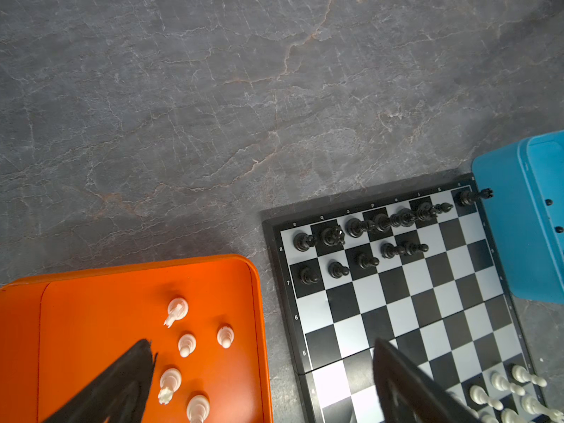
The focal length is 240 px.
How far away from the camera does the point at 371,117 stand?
0.314 meters

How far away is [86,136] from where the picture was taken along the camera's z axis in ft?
0.718

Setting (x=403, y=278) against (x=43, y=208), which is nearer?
(x=43, y=208)

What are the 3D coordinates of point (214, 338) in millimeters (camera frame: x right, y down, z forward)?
(-64, 112, 216)

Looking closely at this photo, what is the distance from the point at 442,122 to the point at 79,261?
45.6 centimetres

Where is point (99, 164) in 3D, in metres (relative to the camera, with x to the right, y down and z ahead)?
(-0.179, -0.043, 0.218)

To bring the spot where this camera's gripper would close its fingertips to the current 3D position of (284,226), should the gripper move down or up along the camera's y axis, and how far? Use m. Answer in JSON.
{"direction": "up", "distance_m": 0.038}

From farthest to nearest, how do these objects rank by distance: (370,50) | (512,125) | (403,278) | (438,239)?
(512,125), (370,50), (438,239), (403,278)

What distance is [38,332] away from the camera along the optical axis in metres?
0.181

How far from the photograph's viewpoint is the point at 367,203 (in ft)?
0.892

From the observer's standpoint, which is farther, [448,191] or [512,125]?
[512,125]

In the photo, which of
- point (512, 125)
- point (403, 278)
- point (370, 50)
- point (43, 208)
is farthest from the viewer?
point (512, 125)

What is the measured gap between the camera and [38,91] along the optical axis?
21.3 centimetres

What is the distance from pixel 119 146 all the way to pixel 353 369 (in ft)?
1.023

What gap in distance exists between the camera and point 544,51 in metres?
0.428

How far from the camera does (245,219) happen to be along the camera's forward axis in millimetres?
248

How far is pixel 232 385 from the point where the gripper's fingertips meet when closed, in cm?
16.0

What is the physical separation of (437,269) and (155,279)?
0.995ft

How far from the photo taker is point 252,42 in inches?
11.23

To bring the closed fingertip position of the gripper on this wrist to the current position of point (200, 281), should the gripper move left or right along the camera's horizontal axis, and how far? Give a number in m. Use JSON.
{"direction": "left", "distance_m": 0.071}

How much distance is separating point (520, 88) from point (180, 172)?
517mm

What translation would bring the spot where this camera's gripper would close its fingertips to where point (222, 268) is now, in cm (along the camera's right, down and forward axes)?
(-5.1, 0.0, 13.6)

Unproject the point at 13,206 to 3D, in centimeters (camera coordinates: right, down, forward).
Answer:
(-24.1, -0.5, 19.4)

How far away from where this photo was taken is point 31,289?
6.82 inches

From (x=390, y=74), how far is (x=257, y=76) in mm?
184

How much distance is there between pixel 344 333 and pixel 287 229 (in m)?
0.112

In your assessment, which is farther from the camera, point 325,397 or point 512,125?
point 512,125
